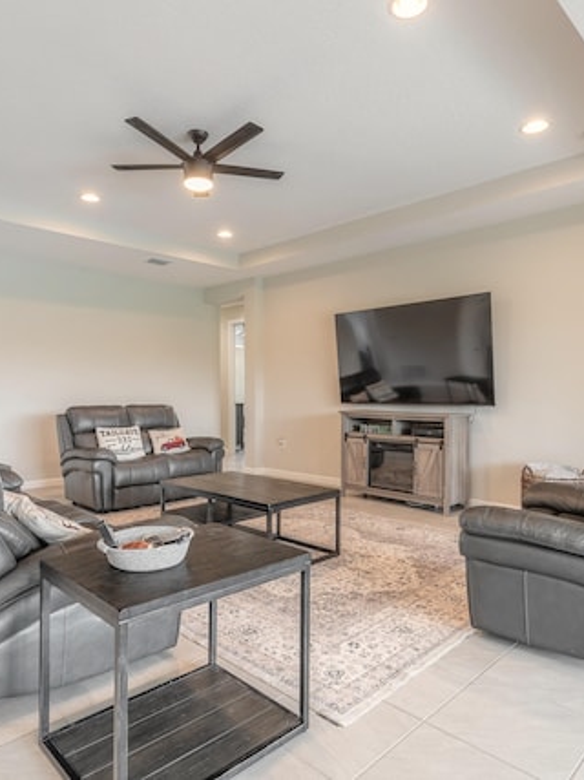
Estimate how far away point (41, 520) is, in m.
2.031
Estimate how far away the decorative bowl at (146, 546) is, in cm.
155.2
